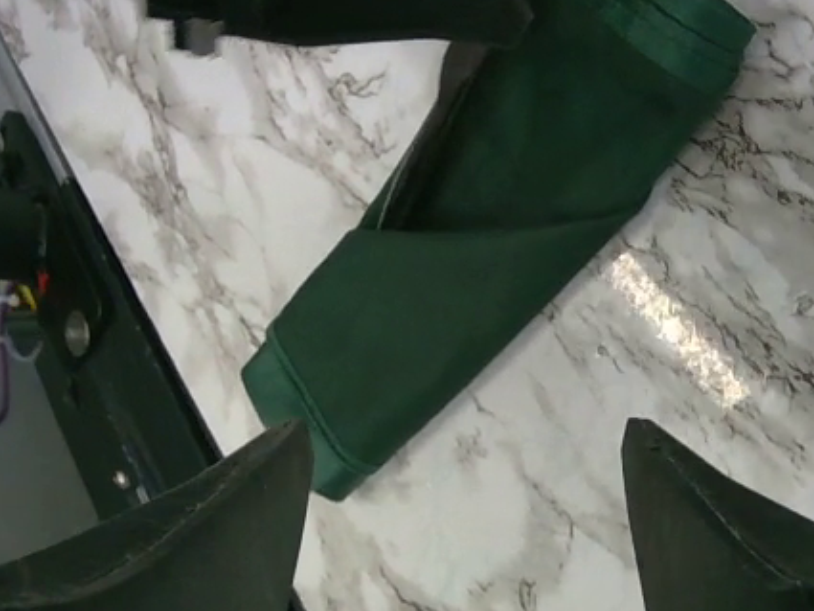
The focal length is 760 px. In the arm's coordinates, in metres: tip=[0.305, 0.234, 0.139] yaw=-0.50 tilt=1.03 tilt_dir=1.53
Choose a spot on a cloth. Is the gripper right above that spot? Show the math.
Cloth: at (556, 142)
Spot straight below the gripper: (697, 398)
Error right in the picture ≈ -0.035 m
Error up in the picture ≈ 0.083 m
Picture right, in the arm's axes = (cos(yaw), sin(yaw)) = (cos(-0.50), sin(-0.50)) = (0.878, -0.479)
Picture up, in the arm's axes = (-sin(yaw), cos(yaw)) = (0.479, 0.878)
Move = error right × picture right + error up × picture up = -0.035 × (0.878, -0.479) + 0.083 × (0.479, 0.878) = (0.009, 0.090) m
Target = tip + move = (0.305, 0.234) + (0.009, 0.090) = (0.314, 0.324) m
Length of the move = √(0.009² + 0.090²) = 0.090 m
Lined up (within 0.02 m)? 0.090 ≥ 0.02, so no
